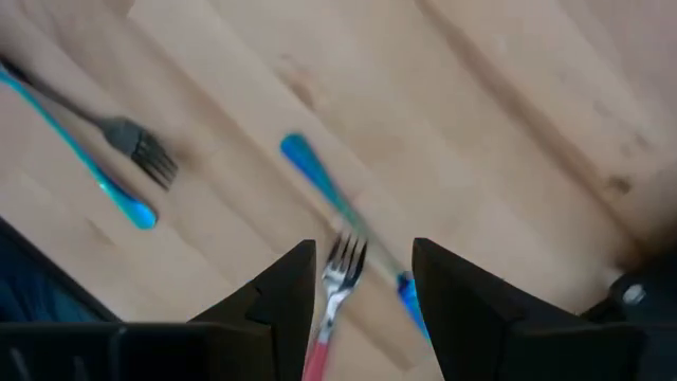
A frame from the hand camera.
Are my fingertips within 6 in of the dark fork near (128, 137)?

No

